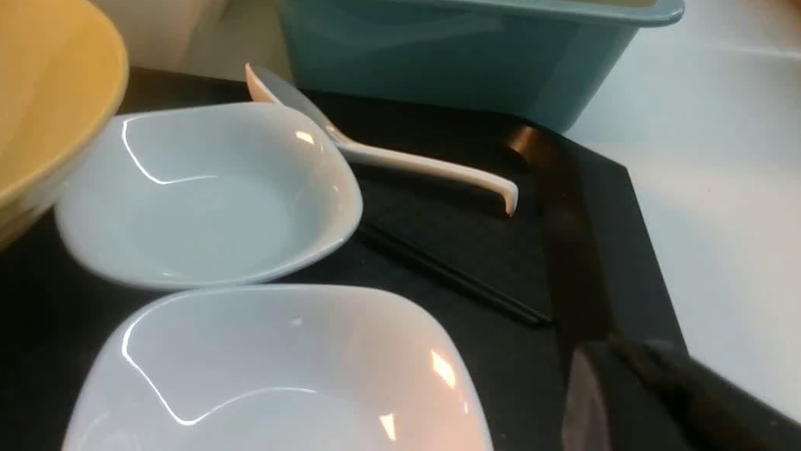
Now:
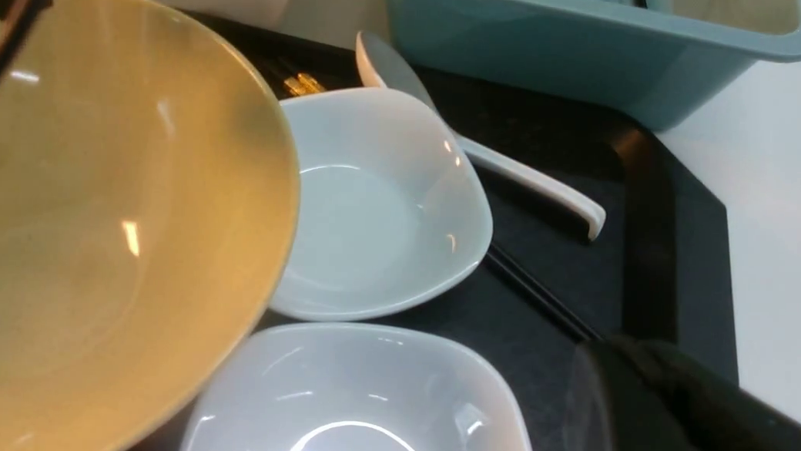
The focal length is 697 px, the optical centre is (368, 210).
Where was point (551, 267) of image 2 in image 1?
[470, 243]
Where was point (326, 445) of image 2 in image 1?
[242, 416]
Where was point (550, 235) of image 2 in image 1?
[465, 218]
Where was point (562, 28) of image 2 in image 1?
[448, 24]
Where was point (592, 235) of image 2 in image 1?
[509, 208]
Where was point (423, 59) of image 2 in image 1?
[323, 84]
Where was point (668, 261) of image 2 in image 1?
[581, 219]
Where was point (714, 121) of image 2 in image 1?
[605, 125]
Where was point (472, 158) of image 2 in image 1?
[379, 155]
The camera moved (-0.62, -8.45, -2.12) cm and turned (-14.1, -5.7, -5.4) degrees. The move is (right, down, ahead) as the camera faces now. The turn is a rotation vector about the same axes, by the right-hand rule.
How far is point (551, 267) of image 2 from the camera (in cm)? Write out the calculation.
Match in image 1: (470, 243)
Lens distortion: small
Without the rotation = (470, 243) rotated by (14.1, 5.7, 5.4) degrees = (549, 82)
Parallax in y = 82 − 267 = -185 px
Pixels from centre = 82 − 210 = -128 px
Depth = (focal length × move down − pixels from centre × move ahead) / parallax = (697 × (-8.45) − (-128) × (-2.12)) / (-185) = (-5889.65 − 271.36) / (-185) = -6161.01 / (-185) = 33.3 cm
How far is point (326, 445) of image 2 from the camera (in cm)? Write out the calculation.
Match in image 1: (242, 416)
Lens distortion: small
Without the rotation = (242, 416) rotated by (14.1, 5.7, 5.4) degrees = (306, 229)
Parallax in y = 229 − 445 = -216 px
Pixels from centre = 229 − 210 = 19 px
Depth = (focal length × move down − pixels from centre × move ahead) / parallax = (697 × (-8.45) − 19 × (-2.12)) / (-216) = (-5889.65 − (-40.28)) / (-216) = -5849.37 / (-216) = 27.1 cm
